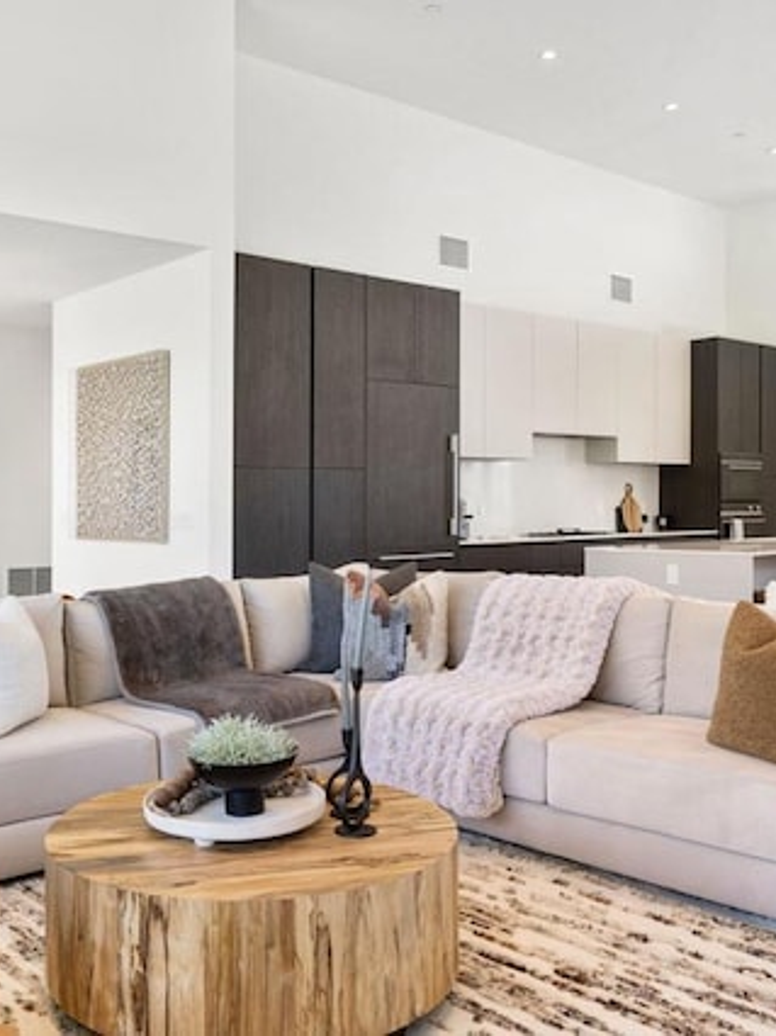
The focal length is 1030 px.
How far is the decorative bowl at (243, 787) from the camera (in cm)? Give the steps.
Edge pixels: (194, 769), (294, 764)
Physical size ~ 22.5 cm
Size in the image = sqrt((294 - 194)**2 + (769 - 764)**2) = 100 px
Depth = focal length * physical size / size in the image = 1030 * 22.5 / 100 = 231.8 cm
